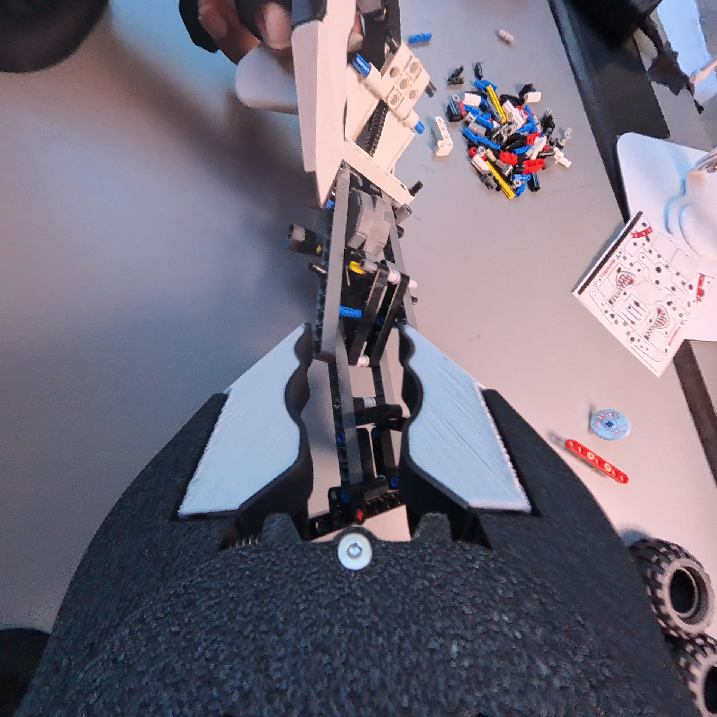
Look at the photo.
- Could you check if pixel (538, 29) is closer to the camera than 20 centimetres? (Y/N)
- N
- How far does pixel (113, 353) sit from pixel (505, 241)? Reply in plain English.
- I'd say 30.1 centimetres.
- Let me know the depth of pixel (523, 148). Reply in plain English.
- 27.3 centimetres, roughly.
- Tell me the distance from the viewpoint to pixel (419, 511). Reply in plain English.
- Maybe 7.5 centimetres.
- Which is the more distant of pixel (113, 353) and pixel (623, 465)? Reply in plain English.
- Pixel (623, 465) is more distant.
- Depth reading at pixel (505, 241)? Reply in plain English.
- Its depth is about 25.9 centimetres.
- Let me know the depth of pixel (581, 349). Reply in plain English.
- About 25.4 centimetres from the camera.
